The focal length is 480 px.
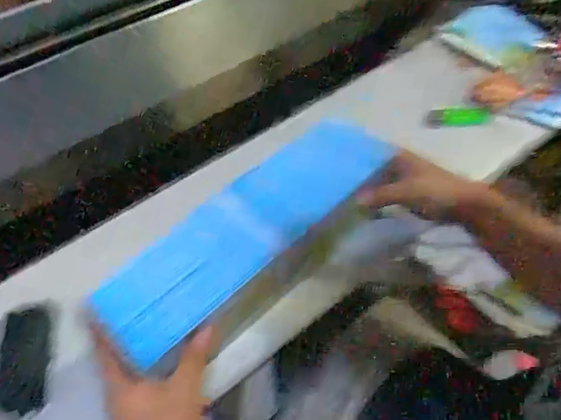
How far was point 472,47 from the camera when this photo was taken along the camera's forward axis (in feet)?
2.526

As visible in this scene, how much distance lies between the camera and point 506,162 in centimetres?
68.7

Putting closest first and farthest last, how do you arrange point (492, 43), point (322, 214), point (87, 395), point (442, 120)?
point (87, 395) → point (322, 214) → point (442, 120) → point (492, 43)

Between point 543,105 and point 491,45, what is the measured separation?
14.0cm

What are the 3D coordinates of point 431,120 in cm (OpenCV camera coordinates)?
(21.2, -12.5, 67.2)

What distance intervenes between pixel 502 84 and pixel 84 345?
0.647m

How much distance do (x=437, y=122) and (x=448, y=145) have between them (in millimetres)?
38

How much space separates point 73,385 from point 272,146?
0.383 m

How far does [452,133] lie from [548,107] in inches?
5.74

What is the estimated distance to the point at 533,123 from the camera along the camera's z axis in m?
0.677

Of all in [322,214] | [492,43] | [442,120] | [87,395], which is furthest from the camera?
[492,43]

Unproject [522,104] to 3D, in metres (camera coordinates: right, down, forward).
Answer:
(0.346, -0.152, 0.683)

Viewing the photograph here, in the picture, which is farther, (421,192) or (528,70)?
(528,70)

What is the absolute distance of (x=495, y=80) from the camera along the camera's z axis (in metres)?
0.702

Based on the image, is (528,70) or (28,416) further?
(528,70)

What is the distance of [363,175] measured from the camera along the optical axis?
516 mm

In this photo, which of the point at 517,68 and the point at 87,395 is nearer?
the point at 87,395

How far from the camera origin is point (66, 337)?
47.6cm

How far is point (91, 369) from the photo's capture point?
457 mm

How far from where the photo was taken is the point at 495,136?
0.680 meters

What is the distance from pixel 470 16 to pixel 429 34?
68 mm

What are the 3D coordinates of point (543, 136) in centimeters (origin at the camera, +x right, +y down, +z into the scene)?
(37.2, -10.4, 67.7)

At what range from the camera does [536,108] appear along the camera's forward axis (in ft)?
2.230
